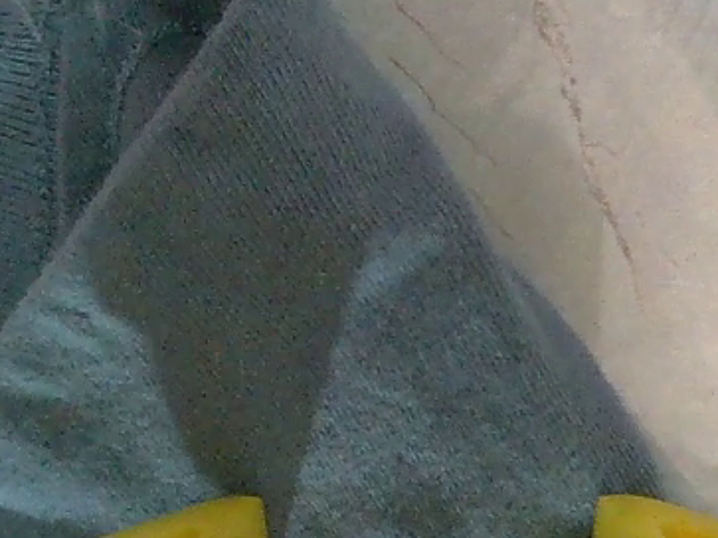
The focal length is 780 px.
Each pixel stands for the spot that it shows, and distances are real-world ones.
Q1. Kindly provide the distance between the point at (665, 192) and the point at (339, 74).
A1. 1.8in

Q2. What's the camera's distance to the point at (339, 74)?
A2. 3.2in

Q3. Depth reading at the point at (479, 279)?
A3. 3.5in

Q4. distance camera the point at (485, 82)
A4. 3.6in

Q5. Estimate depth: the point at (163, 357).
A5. 3.6in

